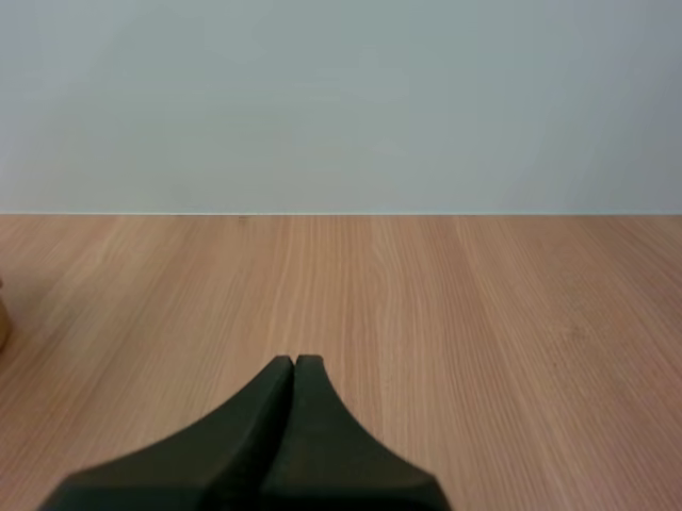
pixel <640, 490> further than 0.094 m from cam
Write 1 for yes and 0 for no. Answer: 1
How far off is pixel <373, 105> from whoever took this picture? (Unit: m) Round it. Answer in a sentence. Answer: The range from the camera to pixel <373, 105> is 0.36 m.
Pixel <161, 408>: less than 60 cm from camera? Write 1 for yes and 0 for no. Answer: 1
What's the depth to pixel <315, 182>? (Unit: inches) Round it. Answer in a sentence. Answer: Pixel <315, 182> lies at roughly 16 in from the camera.
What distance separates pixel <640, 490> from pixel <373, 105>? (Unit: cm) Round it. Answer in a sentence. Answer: In the real scene, pixel <640, 490> and pixel <373, 105> are separated by 32 cm, point to point.
